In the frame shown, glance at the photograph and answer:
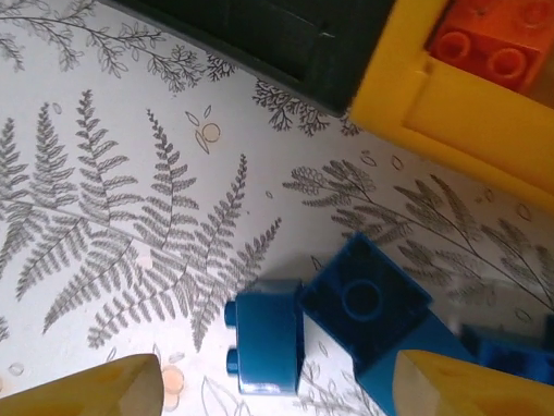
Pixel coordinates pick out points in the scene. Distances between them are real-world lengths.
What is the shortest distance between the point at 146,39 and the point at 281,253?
0.334 ft

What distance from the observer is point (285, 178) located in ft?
0.54

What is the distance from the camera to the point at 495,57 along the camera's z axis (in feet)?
0.40

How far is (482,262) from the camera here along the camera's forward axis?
0.15 m

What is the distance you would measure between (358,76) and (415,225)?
2.52 inches

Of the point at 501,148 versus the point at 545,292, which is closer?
the point at 501,148

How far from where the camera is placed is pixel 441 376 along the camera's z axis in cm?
7.7

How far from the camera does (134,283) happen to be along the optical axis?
0.563ft

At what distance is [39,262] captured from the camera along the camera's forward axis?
177 millimetres

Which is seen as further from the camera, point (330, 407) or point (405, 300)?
point (330, 407)

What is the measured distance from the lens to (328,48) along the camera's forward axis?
116 millimetres

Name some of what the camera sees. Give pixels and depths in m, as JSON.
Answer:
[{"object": "table", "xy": [85, 167], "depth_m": 0.175}]

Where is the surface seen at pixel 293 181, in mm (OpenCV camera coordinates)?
(6, -10, 163)

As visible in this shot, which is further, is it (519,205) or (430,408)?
(519,205)

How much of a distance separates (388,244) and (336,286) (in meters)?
0.03

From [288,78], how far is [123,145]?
80 mm

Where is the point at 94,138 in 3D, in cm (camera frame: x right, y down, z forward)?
(-7.6, -2.9, 17.4)

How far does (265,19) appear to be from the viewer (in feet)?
0.40
